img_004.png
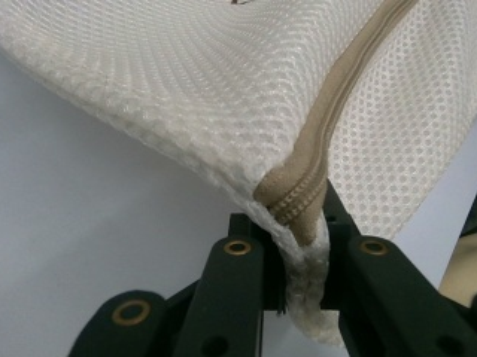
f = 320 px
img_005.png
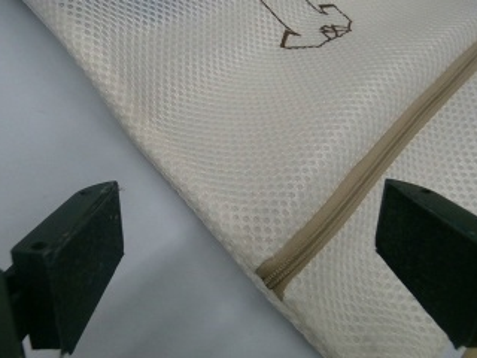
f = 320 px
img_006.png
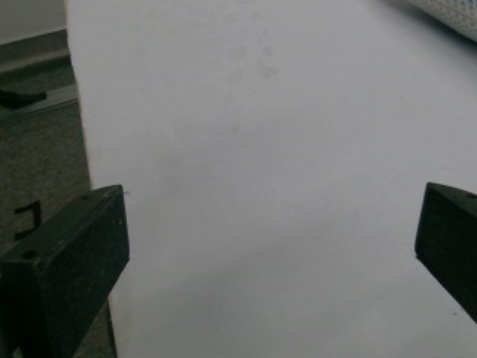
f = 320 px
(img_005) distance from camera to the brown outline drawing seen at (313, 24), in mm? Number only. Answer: 209
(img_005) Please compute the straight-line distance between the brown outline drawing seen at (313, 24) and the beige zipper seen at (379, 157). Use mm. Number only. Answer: 100
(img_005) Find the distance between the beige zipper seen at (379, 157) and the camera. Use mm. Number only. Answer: 166
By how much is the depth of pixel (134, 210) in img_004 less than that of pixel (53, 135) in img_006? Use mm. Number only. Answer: 991
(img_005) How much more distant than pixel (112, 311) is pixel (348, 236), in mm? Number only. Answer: 25
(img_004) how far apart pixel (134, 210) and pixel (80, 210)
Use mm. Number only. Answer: 17
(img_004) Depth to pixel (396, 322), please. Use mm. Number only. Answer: 47
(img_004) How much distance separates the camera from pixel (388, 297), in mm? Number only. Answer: 51
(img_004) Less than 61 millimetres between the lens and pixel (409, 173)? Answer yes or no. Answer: no
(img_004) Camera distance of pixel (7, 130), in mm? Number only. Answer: 113
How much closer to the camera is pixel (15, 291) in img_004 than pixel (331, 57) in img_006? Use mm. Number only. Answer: 127
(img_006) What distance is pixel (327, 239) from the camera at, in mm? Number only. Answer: 148
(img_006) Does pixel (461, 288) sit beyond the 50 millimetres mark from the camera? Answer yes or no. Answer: yes
